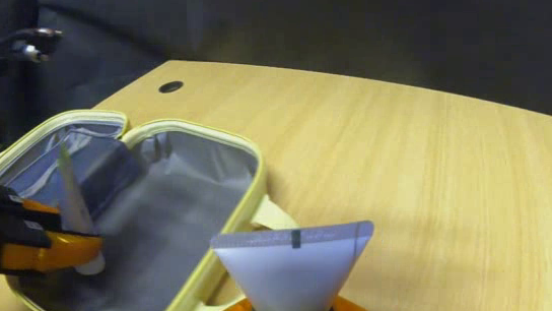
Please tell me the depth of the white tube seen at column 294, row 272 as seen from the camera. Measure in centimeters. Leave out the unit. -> 10.3
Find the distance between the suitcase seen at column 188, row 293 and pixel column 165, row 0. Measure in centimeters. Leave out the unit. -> 68.6
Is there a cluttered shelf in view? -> no
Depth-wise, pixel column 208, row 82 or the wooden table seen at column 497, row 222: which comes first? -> wooden table seen at column 497, row 222
